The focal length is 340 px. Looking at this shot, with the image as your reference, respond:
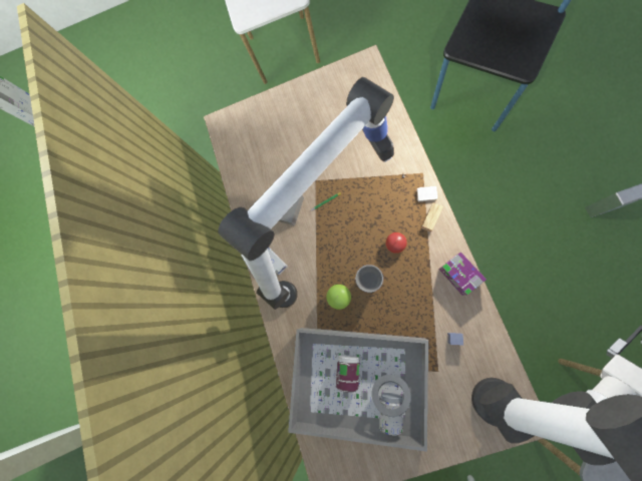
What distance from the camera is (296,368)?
104.1 cm

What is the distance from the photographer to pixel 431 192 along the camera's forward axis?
1.128m

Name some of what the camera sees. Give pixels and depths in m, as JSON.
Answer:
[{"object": "block", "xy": [432, 217], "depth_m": 1.103}, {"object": "jar", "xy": [347, 373], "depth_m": 1.013}, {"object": "box", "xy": [426, 193], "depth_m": 1.130}]

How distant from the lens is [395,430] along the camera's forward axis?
968mm

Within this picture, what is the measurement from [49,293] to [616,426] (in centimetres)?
283.9

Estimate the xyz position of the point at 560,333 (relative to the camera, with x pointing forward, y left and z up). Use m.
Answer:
(1.727, -1.228, -0.476)

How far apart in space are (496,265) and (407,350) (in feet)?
3.449

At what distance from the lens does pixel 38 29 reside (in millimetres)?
816

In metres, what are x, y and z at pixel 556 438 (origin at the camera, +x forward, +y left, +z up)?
(0.699, -0.489, -0.412)

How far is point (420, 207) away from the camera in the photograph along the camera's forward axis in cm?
114.6

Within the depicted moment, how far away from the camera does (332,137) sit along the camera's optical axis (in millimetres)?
655

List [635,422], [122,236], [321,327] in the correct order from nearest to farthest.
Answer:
1. [635,422]
2. [122,236]
3. [321,327]

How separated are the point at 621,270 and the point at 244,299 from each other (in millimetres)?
1910

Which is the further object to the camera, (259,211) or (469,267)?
(469,267)

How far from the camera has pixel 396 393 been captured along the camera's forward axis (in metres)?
1.046

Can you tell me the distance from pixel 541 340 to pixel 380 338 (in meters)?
1.215

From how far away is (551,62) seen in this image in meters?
2.001

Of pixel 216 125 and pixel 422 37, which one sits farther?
pixel 422 37
